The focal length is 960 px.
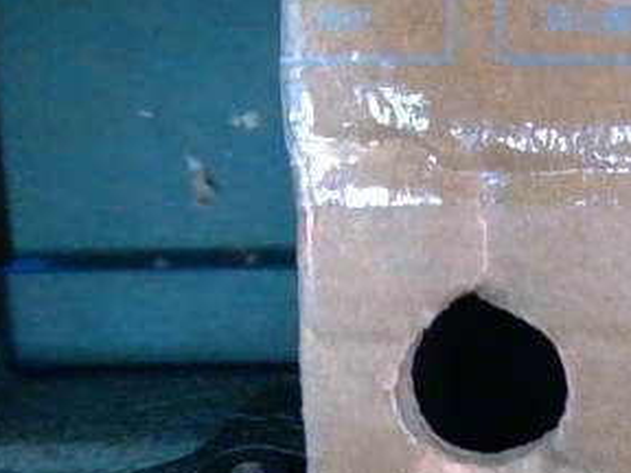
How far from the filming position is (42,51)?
38.7 centimetres

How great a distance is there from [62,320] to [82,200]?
0.160ft

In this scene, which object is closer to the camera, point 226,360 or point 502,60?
point 502,60

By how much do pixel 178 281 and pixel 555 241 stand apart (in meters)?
0.281

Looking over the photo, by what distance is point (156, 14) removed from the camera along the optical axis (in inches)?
14.99

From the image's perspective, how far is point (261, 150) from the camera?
382mm

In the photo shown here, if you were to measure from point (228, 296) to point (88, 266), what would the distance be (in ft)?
0.181

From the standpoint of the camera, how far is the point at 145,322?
37.2cm

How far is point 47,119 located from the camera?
0.390 m

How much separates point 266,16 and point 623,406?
29.9 centimetres

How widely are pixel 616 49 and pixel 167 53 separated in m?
0.304

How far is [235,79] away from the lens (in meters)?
0.381

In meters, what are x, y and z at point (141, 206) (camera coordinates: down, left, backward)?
(-0.011, 0.066, -0.389)

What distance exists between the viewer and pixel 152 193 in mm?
388

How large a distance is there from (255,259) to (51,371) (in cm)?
8.7

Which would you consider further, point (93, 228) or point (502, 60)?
point (93, 228)

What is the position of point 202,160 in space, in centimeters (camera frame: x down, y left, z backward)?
(-2.9, 4.2, -38.6)

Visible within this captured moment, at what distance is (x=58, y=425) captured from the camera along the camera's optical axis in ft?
1.080

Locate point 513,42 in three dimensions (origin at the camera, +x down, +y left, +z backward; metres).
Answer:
(-0.019, -0.020, -0.096)

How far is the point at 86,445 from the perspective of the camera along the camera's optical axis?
0.317 m
